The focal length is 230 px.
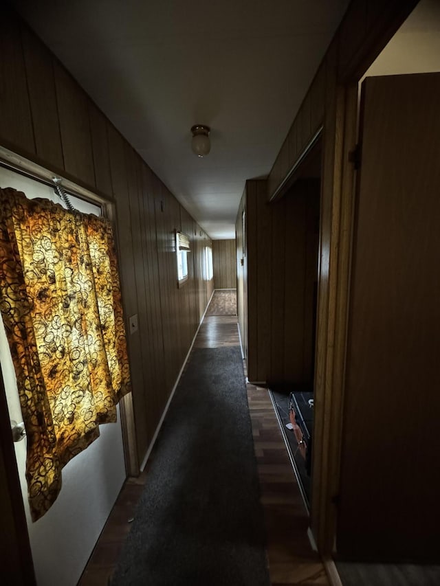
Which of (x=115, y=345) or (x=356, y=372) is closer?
(x=356, y=372)

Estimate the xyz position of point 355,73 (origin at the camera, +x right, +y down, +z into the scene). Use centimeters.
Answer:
(49, -80, 84)

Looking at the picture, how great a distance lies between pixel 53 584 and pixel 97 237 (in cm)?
156

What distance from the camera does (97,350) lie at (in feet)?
3.79

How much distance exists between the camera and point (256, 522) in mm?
1365

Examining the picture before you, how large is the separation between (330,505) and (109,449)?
1.28m

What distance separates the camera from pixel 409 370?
3.26 ft

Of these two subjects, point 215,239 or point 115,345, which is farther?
point 215,239

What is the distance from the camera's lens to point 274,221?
260 cm

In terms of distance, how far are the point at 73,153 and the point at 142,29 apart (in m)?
0.56

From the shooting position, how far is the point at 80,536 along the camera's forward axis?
3.78ft

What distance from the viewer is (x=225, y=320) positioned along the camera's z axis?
5.72 meters

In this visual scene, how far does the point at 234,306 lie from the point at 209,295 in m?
1.01

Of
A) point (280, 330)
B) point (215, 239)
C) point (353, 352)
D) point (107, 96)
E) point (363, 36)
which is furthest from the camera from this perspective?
point (215, 239)

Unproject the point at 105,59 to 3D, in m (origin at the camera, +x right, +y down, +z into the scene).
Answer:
(-0.48, -0.97, 0.96)

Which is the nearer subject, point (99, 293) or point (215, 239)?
point (99, 293)

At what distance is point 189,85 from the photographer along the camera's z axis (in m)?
1.11

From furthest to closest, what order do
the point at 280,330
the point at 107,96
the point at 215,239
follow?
the point at 215,239 → the point at 280,330 → the point at 107,96

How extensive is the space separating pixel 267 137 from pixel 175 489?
99.6 inches

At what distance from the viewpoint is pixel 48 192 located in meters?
1.00

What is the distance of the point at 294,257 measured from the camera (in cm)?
262

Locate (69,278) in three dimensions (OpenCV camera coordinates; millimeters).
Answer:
(-650, -62, 995)

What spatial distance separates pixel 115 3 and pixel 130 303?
4.57 ft
